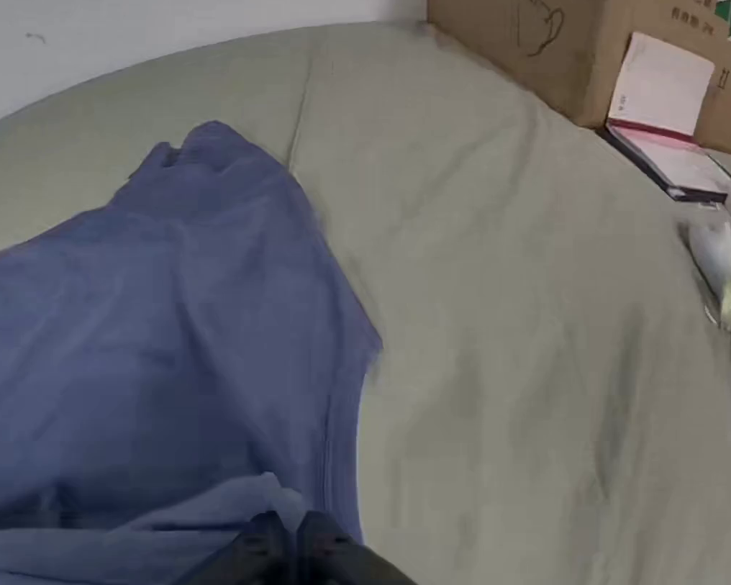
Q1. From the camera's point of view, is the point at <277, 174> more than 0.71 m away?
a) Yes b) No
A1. b) No

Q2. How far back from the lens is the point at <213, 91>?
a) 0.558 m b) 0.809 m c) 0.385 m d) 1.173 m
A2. a) 0.558 m

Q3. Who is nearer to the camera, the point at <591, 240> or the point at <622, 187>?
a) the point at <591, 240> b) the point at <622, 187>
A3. a) the point at <591, 240>

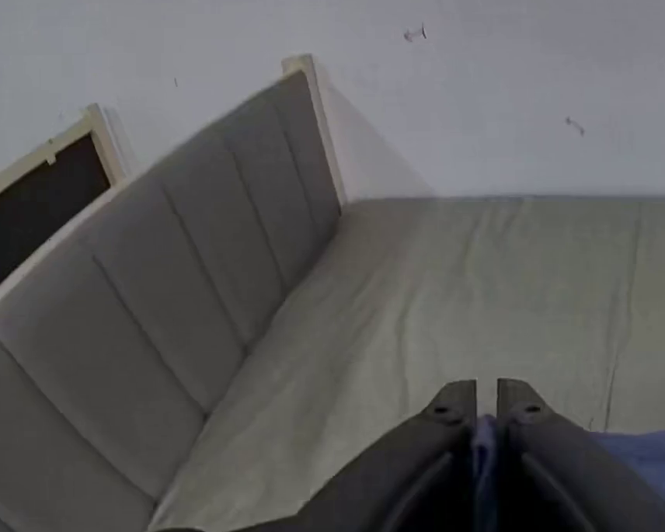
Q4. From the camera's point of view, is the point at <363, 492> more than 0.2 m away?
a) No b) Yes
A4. a) No

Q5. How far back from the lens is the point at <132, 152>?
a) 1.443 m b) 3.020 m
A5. a) 1.443 m

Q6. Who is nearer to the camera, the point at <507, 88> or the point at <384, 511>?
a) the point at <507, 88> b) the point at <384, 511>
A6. b) the point at <384, 511>

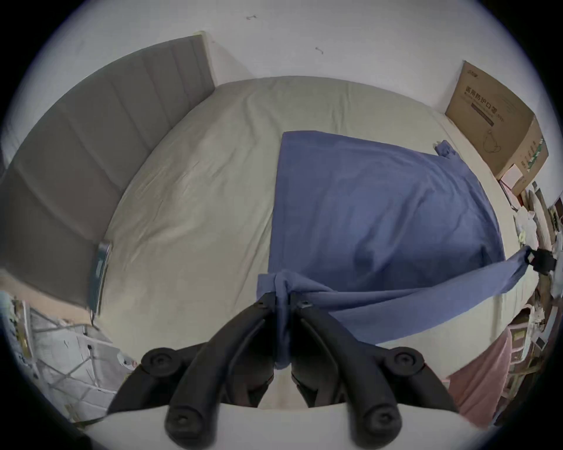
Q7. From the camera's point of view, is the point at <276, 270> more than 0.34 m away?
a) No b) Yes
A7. a) No

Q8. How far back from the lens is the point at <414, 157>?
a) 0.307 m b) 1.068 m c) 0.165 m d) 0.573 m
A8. a) 0.307 m

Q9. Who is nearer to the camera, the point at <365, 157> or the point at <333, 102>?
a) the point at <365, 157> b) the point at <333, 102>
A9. a) the point at <365, 157>

